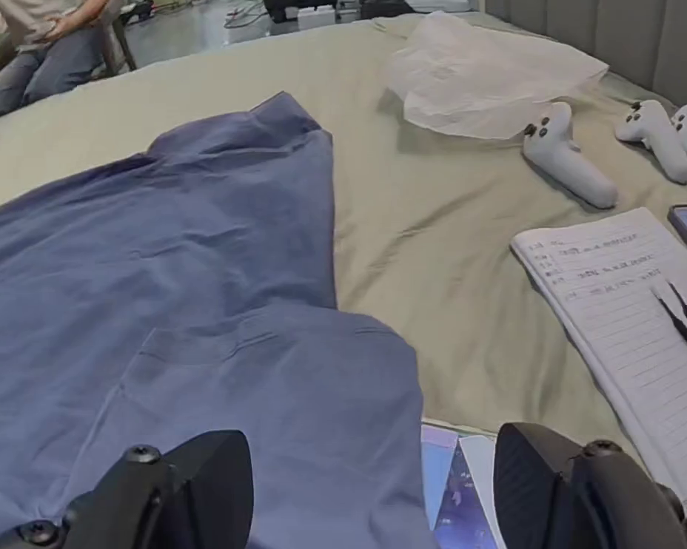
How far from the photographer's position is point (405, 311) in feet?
0.873

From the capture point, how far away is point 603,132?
41.4 cm

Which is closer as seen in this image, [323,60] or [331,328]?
[331,328]

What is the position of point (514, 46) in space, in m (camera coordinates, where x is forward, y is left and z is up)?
(0.467, -0.221, 0.298)

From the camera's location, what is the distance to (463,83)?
0.412 metres

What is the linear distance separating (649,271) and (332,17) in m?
3.456

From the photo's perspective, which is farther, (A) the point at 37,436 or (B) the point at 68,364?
(B) the point at 68,364

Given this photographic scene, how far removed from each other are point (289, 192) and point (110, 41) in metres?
1.390

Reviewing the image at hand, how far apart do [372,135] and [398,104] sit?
3.65 inches

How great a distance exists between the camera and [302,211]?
33.3 cm

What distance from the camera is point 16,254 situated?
14.33 inches

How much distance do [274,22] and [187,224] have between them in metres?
4.011

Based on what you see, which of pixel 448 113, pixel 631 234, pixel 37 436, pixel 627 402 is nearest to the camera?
pixel 627 402

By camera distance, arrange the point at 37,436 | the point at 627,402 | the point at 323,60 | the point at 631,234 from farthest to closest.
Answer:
the point at 323,60 > the point at 631,234 > the point at 37,436 > the point at 627,402

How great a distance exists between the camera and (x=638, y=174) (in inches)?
13.74

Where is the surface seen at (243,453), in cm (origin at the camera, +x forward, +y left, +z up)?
(11.1, 2.9, -5.1)

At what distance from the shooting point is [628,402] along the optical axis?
0.192 m

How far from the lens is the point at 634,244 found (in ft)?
0.915

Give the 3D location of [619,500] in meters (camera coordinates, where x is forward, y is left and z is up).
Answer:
(0.060, -0.050, -0.043)

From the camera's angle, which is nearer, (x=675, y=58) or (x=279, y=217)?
(x=279, y=217)

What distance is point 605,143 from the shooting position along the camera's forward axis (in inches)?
15.62

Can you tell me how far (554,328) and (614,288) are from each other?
6.1cm

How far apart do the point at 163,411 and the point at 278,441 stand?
0.077 m
